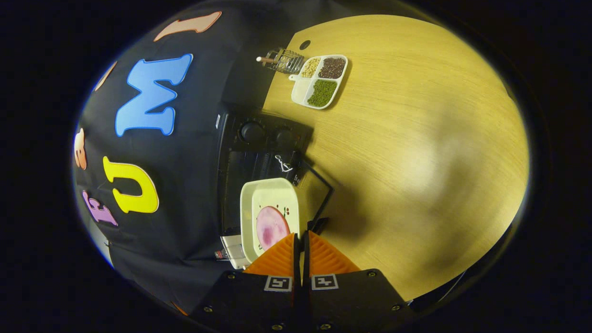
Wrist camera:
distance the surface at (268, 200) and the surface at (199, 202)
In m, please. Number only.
0.581

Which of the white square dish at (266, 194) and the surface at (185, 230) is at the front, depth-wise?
white square dish at (266, 194)

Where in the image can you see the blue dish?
No blue dish in view

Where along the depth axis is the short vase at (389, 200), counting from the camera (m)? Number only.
Not in frame

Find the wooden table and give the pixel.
(422, 138)

